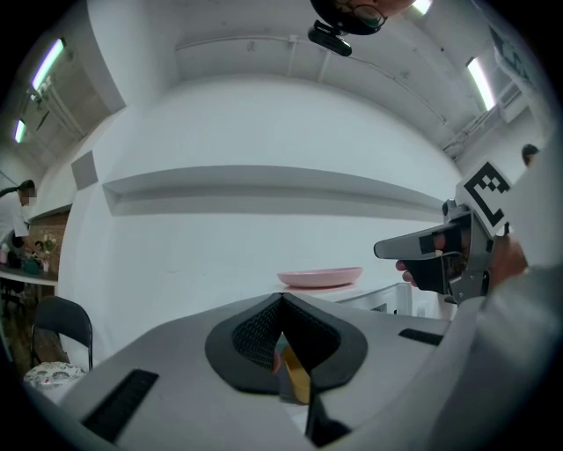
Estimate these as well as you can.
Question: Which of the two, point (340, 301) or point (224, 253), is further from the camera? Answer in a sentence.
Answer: Point (224, 253) is further away.

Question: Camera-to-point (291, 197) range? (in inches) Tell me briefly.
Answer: Depth: 27.4 inches.

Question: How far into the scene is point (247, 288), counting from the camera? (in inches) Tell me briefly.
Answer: Around 20.9 inches.

